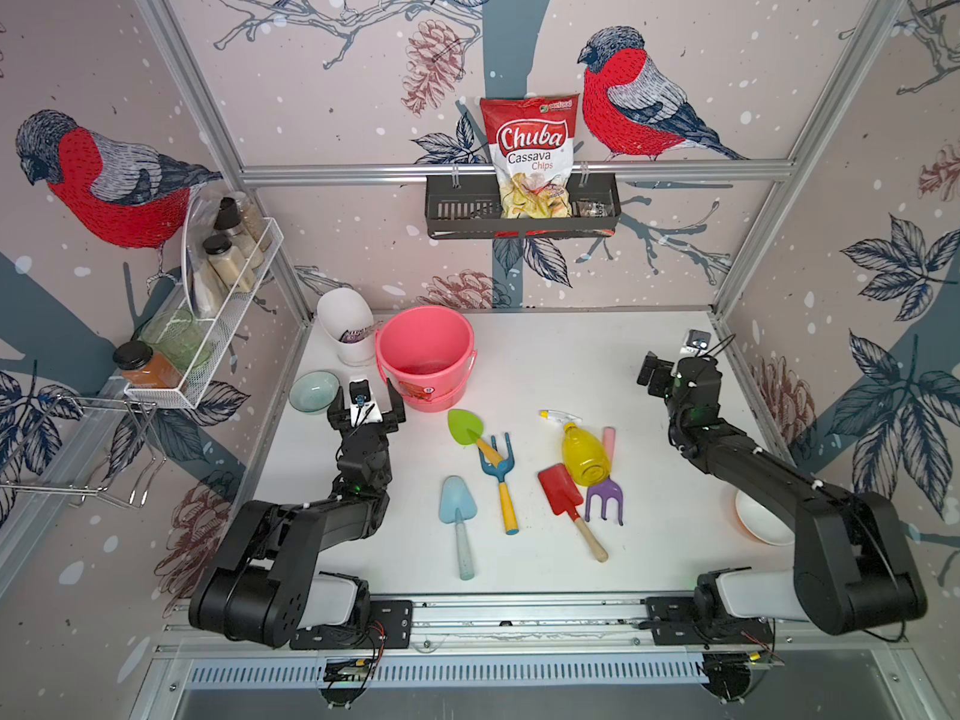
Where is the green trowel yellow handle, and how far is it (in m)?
(466, 428), 1.000 m
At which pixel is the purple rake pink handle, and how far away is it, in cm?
(608, 491), 89.1 cm
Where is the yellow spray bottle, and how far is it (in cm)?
(587, 462), 85.1 cm
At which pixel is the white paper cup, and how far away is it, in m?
(345, 315), 1.050 m
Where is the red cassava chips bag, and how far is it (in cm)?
(530, 137), 81.3 cm
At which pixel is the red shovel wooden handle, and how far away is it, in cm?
(563, 497), 89.2 cm
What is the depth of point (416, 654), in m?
0.72
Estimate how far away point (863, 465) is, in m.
0.81
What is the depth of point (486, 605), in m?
0.78
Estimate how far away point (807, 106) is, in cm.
87.3
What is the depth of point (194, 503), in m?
0.83
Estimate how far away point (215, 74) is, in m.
0.81
